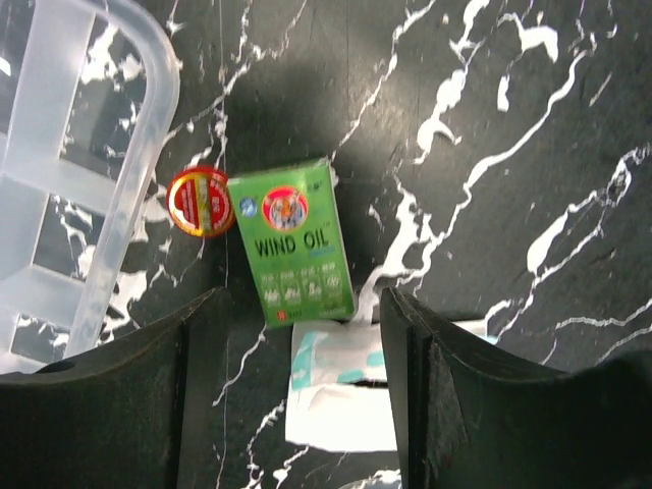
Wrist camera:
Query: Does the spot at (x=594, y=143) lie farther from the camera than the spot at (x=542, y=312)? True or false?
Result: false
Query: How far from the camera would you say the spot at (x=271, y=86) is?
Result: Its depth is about 5.4 inches.
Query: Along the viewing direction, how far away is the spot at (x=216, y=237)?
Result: Approximately 6.1 inches.
